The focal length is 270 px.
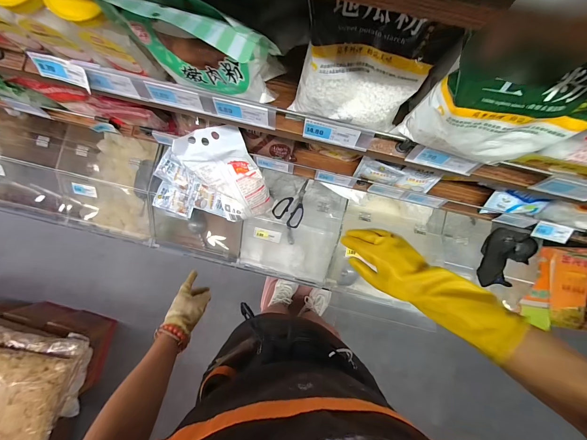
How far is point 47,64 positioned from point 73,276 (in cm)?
181.0

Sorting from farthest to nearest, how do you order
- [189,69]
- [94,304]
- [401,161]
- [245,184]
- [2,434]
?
[94,304], [2,434], [245,184], [401,161], [189,69]

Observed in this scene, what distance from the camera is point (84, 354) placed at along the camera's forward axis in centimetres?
131.6

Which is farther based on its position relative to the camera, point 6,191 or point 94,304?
point 94,304

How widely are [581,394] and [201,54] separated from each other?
528mm

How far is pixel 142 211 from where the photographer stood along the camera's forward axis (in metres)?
0.956

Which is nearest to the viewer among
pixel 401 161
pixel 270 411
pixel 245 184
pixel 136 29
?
pixel 270 411

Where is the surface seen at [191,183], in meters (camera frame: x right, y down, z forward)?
(-0.301, -0.106, 0.794)

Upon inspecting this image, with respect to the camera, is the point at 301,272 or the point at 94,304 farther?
the point at 94,304

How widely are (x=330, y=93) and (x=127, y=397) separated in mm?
492

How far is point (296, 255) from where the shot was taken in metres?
0.927

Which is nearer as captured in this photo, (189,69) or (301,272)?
(189,69)

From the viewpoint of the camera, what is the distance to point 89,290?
5.557ft

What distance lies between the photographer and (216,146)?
634 mm

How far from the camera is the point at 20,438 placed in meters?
1.089

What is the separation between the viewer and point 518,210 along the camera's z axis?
2.031 ft

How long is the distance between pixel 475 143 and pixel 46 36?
543 millimetres

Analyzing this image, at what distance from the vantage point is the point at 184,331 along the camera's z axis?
1.621ft

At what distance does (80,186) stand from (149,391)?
72.1cm

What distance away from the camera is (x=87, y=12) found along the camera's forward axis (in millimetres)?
277

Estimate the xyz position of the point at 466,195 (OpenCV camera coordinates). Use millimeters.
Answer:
(431, -62, 677)

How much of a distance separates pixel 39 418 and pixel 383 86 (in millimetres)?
1710

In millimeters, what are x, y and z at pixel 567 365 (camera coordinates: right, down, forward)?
(282, 150, 278)
